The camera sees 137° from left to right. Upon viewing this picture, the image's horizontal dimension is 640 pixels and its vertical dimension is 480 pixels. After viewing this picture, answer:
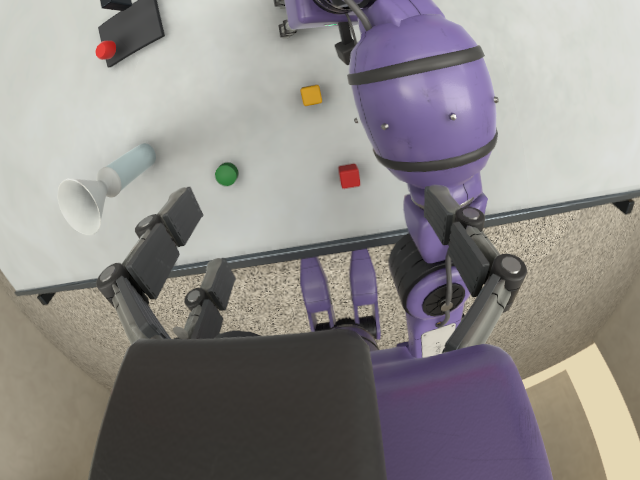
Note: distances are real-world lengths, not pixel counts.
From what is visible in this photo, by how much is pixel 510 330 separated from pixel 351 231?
3.105 meters

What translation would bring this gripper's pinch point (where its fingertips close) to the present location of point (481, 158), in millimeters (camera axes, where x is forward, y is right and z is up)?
(25, 130, 52)

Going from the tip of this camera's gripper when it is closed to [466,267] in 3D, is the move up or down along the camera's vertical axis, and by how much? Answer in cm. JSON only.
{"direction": "down", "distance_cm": 2.4}

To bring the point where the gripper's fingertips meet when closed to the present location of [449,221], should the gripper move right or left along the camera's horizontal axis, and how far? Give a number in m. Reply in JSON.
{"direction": "right", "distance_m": 0.066}

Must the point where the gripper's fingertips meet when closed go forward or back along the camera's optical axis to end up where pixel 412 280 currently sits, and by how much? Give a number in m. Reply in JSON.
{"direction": "forward", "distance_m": 0.125}

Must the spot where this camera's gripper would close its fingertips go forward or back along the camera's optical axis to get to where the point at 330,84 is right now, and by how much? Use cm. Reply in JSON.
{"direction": "forward", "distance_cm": 25.2}

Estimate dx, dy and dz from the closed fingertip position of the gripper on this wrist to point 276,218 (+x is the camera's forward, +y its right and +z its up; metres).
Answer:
(0.409, -0.090, 0.033)

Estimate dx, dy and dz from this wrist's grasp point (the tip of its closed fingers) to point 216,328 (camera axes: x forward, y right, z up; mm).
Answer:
(-11, -58, -64)

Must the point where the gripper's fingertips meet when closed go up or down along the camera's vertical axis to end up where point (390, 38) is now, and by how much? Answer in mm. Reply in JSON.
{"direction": "up", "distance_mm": 123}

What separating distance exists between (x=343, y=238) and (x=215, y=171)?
0.310 metres

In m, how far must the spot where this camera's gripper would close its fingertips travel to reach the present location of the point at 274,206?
0.406

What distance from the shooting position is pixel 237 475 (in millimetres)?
15

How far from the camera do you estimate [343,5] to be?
183 millimetres

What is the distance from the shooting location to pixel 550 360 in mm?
3505

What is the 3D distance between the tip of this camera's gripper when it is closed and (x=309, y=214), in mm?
408

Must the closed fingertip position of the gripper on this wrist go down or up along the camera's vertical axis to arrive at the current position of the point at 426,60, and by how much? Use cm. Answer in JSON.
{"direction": "up", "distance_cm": 10.2}

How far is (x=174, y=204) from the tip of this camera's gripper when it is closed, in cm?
7.8

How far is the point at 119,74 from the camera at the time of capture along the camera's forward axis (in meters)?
0.351

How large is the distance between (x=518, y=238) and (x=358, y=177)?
190.7cm

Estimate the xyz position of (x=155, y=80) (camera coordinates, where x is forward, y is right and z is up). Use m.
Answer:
(0.373, -0.307, 0.298)
